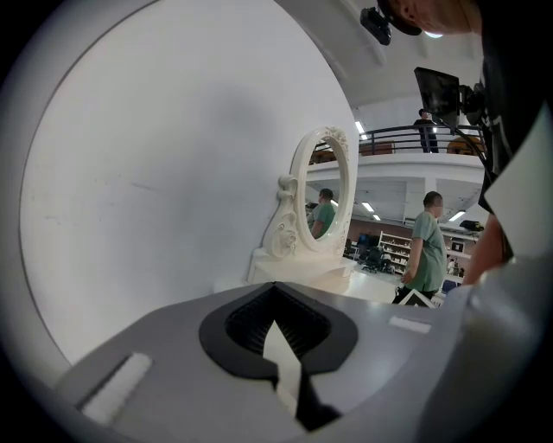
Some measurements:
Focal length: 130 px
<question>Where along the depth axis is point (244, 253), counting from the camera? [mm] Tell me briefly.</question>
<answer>Around 435 mm.</answer>
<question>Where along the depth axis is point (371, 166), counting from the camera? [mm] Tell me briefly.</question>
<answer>Around 2331 mm.</answer>
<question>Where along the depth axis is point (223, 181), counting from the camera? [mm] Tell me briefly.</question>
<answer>Around 363 mm.</answer>
